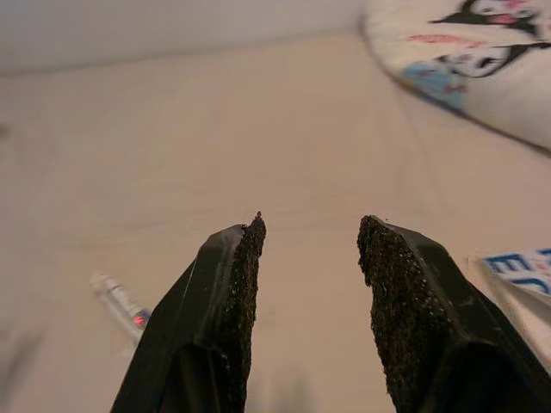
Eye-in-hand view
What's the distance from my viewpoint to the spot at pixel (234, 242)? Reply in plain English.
8.1 centimetres, roughly.

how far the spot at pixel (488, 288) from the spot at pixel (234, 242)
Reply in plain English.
About 40.8 centimetres, straight-line.

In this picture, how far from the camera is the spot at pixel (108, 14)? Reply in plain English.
About 86.9 centimetres.

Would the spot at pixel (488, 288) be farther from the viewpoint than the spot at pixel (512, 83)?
nope

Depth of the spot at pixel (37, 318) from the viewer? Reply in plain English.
43.4 centimetres from the camera.

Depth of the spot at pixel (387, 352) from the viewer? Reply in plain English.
It's roughly 8.1 centimetres from the lens.

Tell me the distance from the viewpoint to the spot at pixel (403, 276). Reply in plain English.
Looks like 7.5 centimetres.

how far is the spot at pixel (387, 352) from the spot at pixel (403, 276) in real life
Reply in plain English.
I get 2.0 centimetres.

